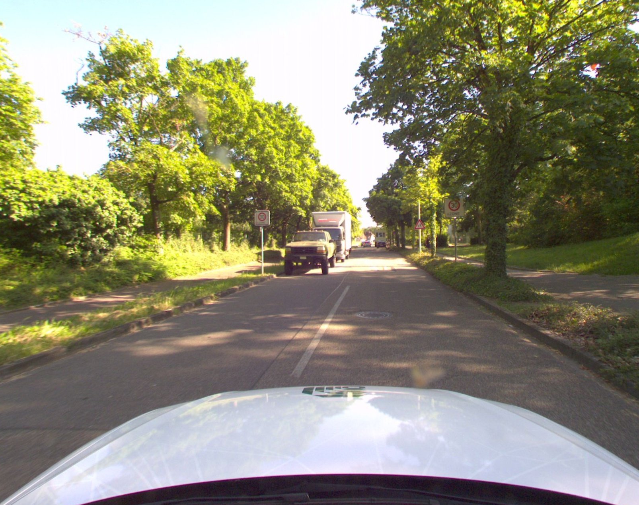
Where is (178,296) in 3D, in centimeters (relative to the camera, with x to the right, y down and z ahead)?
(-349, 106, 971)

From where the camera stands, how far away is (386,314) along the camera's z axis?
7.89 m

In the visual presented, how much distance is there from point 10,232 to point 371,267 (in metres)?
15.6

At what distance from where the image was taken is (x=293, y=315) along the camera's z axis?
312 inches

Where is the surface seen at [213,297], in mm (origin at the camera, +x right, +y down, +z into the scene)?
(-2876, 1215, 10703)

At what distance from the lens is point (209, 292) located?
438 inches

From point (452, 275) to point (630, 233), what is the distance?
10.8 m

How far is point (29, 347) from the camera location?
5392 mm

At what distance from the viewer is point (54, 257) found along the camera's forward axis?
40.5 feet

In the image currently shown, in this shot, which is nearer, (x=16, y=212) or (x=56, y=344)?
(x=56, y=344)

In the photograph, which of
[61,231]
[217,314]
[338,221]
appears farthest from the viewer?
[338,221]

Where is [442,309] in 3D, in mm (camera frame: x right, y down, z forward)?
(2773, 1238, 8624)

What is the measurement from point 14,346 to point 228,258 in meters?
17.3

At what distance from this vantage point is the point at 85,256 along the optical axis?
13.5m

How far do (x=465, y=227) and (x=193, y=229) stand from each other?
149 ft

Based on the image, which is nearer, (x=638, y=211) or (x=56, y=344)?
(x=56, y=344)

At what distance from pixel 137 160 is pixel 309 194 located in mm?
13785

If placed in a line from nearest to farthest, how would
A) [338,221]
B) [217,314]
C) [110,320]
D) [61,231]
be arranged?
[110,320] → [217,314] → [61,231] → [338,221]

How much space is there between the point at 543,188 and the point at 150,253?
52.4 feet

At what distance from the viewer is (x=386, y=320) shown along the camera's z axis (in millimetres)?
7324

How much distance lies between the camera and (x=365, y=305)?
9.07 m

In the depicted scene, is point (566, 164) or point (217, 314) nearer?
point (217, 314)

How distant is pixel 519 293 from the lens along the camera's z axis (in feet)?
30.2
